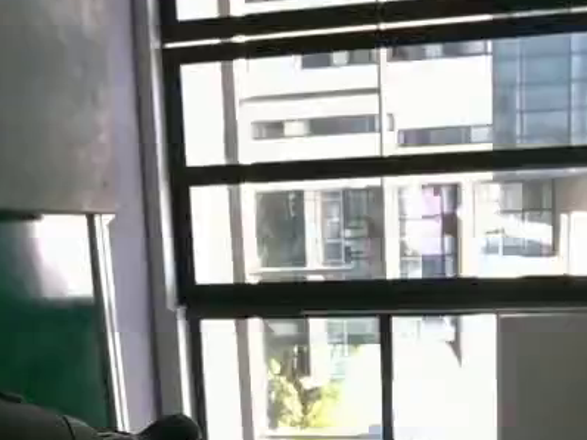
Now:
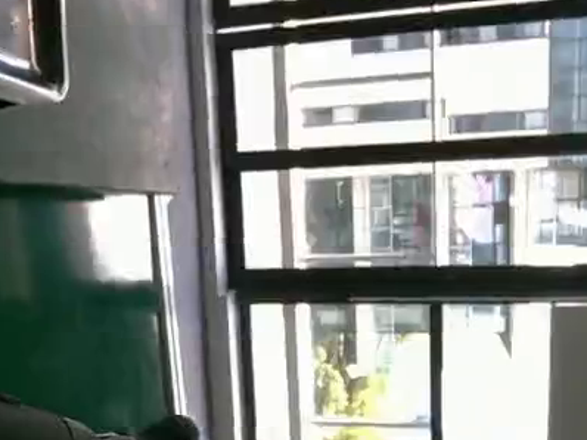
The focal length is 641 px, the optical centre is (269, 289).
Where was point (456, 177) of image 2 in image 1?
[405, 190]
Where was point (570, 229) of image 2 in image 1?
[514, 240]
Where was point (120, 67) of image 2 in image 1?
[54, 85]
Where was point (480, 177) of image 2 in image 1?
[428, 190]
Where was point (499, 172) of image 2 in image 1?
[446, 184]
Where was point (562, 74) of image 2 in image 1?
[504, 90]
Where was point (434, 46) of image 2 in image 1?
[381, 62]
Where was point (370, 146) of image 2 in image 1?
[319, 161]
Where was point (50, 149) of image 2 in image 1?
out of view
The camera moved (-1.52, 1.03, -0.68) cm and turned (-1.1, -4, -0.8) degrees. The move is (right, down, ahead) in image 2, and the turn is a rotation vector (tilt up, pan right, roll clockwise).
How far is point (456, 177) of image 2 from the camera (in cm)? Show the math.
Match in image 1: (405, 190)
Lens distortion: small
Corrected for the turn = (405, 190) rotated by (1.1, 4, 0.8) degrees = (455, 178)
Disparity in x = 455 - 456 = -1 px, too small to triangulate
Depth by eye ≈ 282.2 cm
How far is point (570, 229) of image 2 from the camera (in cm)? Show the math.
Match in image 1: (514, 240)
Lens distortion: small
Corrected for the turn = (514, 240) rotated by (1.1, 4, 0.8) degrees = (568, 230)
Disparity in x = 568 - 570 = -2 px, too small to triangulate
Depth by eye ≈ 269.1 cm
